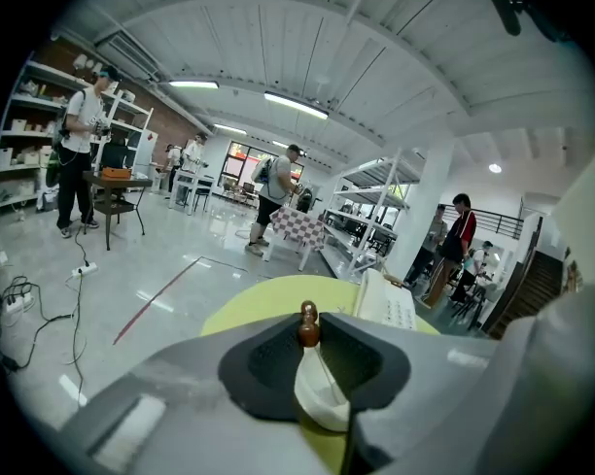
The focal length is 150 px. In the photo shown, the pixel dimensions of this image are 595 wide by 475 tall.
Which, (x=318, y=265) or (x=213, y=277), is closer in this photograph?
(x=213, y=277)

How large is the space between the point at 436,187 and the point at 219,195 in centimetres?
532.1

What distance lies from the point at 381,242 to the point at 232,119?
5639 millimetres

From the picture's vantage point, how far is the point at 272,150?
413.5cm

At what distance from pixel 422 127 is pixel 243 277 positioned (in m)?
3.114

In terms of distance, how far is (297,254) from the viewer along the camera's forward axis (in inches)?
100.11

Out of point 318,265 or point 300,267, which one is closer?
point 300,267

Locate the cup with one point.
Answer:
(322, 403)

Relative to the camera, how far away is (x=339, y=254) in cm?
294.2

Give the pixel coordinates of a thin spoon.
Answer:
(308, 331)

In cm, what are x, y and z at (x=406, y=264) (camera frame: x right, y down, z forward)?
(129.7, 32.8, 147.5)

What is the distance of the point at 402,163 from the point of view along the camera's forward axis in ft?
4.426

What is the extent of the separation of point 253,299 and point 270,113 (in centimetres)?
406.0

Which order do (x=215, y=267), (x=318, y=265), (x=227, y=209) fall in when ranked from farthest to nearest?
1. (x=227, y=209)
2. (x=318, y=265)
3. (x=215, y=267)

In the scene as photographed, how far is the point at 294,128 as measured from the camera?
10.957 feet

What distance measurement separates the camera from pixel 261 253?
6.526 feet

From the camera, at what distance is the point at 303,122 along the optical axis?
290.8 cm

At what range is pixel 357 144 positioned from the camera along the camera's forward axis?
2931mm

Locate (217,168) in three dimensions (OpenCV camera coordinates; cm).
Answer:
(-264.4, -225.4, 424.8)
